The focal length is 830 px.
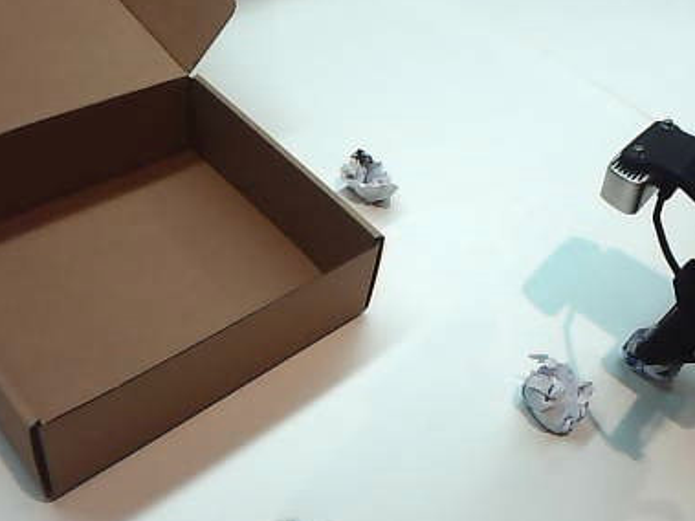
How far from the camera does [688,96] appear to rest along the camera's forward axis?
0.739 meters

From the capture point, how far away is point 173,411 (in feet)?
1.412

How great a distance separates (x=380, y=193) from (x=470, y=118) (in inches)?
5.40

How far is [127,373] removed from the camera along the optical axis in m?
0.462

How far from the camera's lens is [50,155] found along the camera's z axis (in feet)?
1.703

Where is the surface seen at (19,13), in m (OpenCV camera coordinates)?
(-0.217, -0.164, 0.561)

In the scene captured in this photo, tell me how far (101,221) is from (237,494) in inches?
8.22

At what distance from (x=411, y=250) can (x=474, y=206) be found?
7.0 cm

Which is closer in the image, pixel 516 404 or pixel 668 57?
pixel 516 404

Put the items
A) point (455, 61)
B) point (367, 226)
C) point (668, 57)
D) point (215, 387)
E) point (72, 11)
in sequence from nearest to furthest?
point (215, 387), point (367, 226), point (72, 11), point (455, 61), point (668, 57)

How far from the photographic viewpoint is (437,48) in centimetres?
73.7

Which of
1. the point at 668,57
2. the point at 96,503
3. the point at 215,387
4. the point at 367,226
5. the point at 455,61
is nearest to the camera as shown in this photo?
the point at 96,503

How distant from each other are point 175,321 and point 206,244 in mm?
65

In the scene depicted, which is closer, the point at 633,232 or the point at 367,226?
the point at 367,226

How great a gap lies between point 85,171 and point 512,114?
342 mm

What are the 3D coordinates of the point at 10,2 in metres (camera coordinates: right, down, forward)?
(-0.225, -0.173, 0.565)

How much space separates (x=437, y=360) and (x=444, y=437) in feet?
0.172

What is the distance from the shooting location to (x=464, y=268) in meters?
0.550

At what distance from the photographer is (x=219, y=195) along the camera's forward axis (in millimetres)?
568

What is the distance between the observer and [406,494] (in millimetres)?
433

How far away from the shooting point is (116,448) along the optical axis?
0.417 meters

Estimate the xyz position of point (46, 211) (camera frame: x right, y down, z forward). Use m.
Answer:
(-0.189, -0.031, 0.537)

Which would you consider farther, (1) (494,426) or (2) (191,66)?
(2) (191,66)
